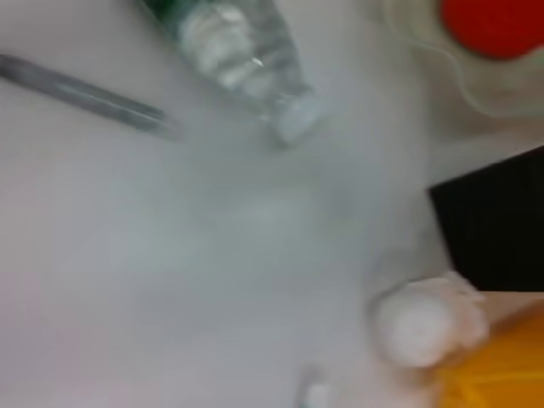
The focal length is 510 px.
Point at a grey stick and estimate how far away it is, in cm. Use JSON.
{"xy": [86, 93], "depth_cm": 29.1}
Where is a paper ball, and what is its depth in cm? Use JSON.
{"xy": [425, 318], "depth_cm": 32.3}
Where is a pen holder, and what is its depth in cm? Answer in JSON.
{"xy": [498, 222], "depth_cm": 28.0}
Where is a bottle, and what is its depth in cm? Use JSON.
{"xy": [246, 51], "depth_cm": 27.6}
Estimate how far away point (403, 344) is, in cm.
31.9
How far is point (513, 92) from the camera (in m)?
0.36
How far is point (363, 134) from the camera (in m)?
0.34
